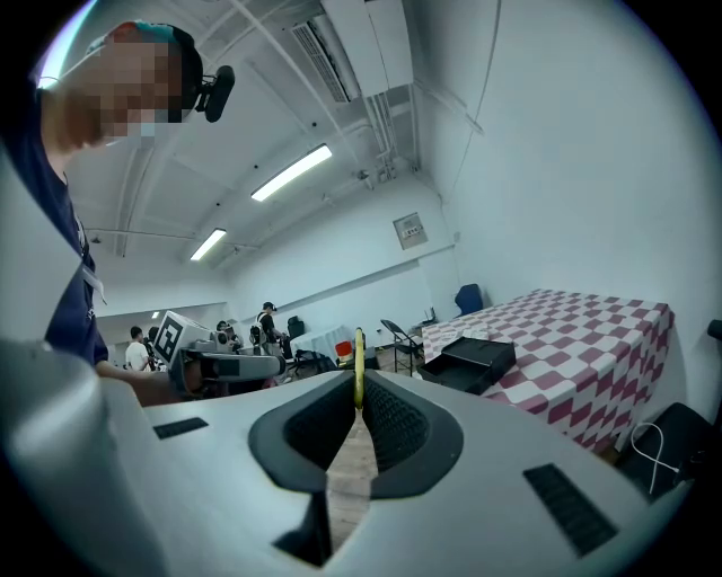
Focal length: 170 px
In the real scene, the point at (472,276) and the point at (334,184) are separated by 110.9 in, point to point.
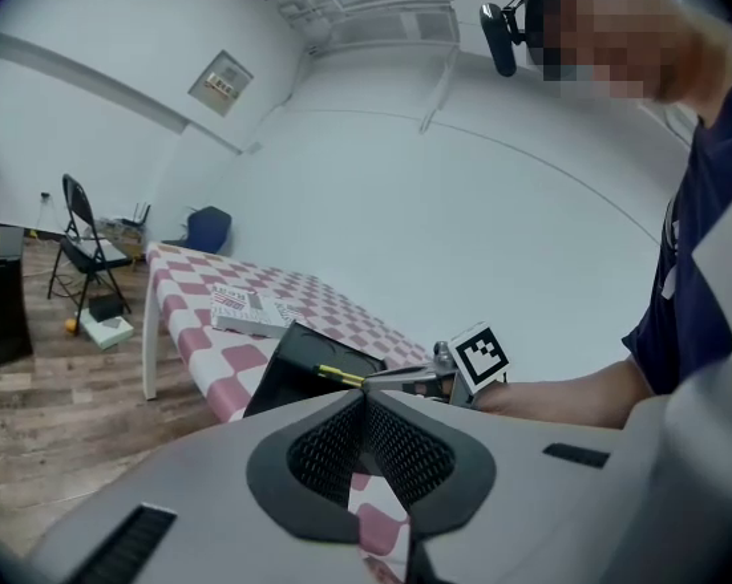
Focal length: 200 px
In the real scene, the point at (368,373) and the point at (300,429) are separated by 14.9 in, point to point.
